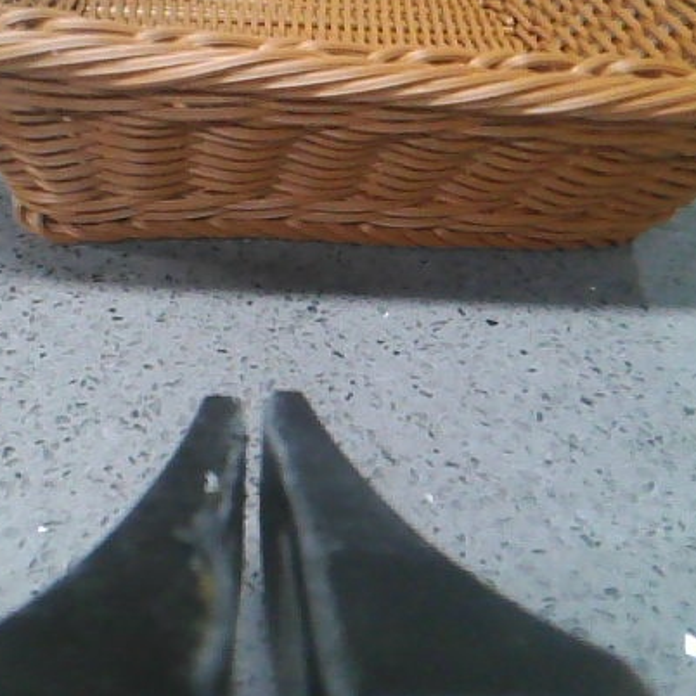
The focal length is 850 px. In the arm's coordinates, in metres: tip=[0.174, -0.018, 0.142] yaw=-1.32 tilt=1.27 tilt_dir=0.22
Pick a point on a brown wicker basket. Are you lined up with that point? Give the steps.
Brown wicker basket: at (392, 58)
Where the gripper would land if lowered straight down: (217, 648)
Gap right in the picture ≈ 0.027 m
Gap up in the picture ≈ 0.095 m
Picture right, in the arm's axes = (cos(yaw), sin(yaw)) = (cos(-1.32), sin(-1.32)) = (0.248, -0.969)
Picture up, in the arm's axes = (-sin(yaw), cos(yaw)) = (0.969, 0.248)
Move = gap right × picture right + gap up × picture up = 0.027 × (0.248, -0.969) + 0.095 × (0.969, 0.248) = (0.099, -0.003) m
Goal = tip + move = (0.174, -0.018) + (0.099, -0.003) = (0.273, -0.021) m
Length of the move = √(0.099² + (-0.003)²) = 0.099 m
Lined up (within 0.02 m)? 0.099 ≥ 0.02, so no
